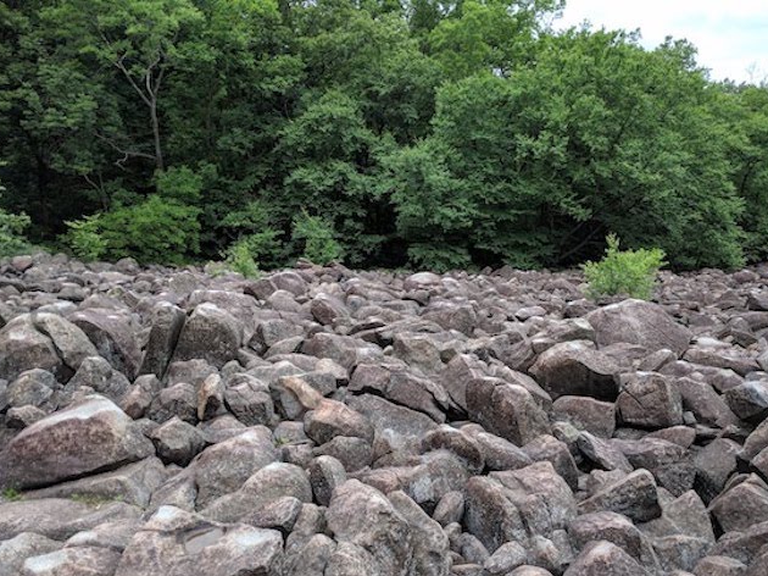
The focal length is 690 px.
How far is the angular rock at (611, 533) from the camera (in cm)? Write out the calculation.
Edge pixels: (567, 527), (644, 539)
Actual size ≈ 37.6 cm
Size in pixels = sqrt((644 - 567)^2 + (539 - 527)^2) = 78 px
Distance from the camera = focal length * actual size / size in pixels = 690 * 37.6 / 78 = 332.6 cm
